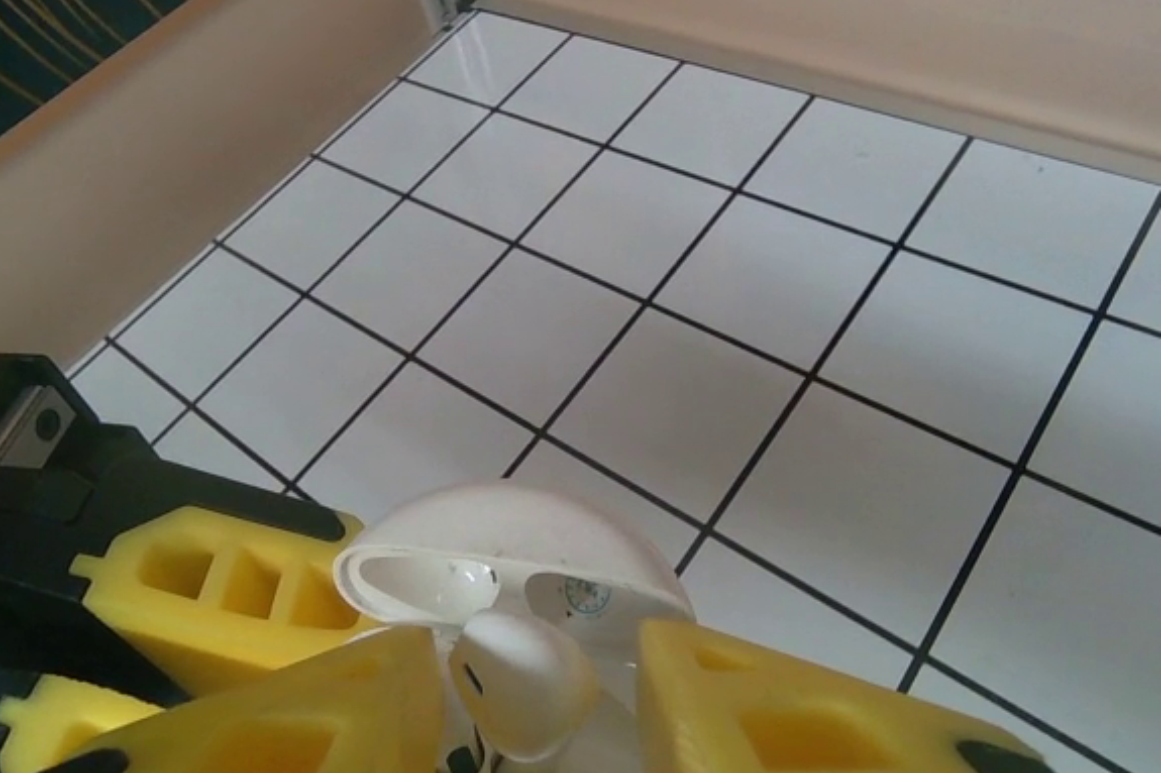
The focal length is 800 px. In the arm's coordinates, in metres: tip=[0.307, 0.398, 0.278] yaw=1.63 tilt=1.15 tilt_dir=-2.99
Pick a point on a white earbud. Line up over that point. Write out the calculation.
White earbud: at (525, 681)
Spot straight below the gripper: (532, 665)
Error right in the picture ~ -0.001 m
Error up in the picture ~ -0.002 m
Picture right, in the arm's axes = (cos(yaw), sin(yaw)) = (cos(1.63), sin(1.63)) = (-0.059, 0.998)
Picture up, in the arm's axes = (-sin(yaw), cos(yaw)) = (-0.998, -0.059)
Move = error right * picture right + error up * picture up = -0.001 * (-0.059, 0.998) + (-0.002) * (-0.998, -0.059) = (0.002, -0.001) m
Target = tip + move = (0.307, 0.398) + (0.002, -0.001) = (0.309, 0.397) m
Length of the move = sqrt(0.002**2 + (-0.001)**2) = 0.002 m
Already lined up (within 0.02 m)? 0.002 < 0.02, so yes
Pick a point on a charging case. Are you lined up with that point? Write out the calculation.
Charging case: at (503, 545)
Spot straight below the gripper: (532, 665)
Error right in the picture ~ -0.002 m
Error up in the picture ~ 0.014 m
Picture right, in the arm's axes = (cos(yaw), sin(yaw)) = (cos(1.63), sin(1.63)) = (-0.059, 0.998)
Picture up, in the arm's axes = (-sin(yaw), cos(yaw)) = (-0.998, -0.059)
Move = error right * picture right + error up * picture up = -0.002 * (-0.059, 0.998) + 0.014 * (-0.998, -0.059) = (-0.014, -0.003) m
Target = tip + move = (0.307, 0.398) + (-0.014, -0.003) = (0.293, 0.395) m
Length of the move = sqrt((-0.014)**2 + (-0.003)**2) = 0.014 m
Lined up (within 0.02 m)? 0.014 < 0.02, so yes
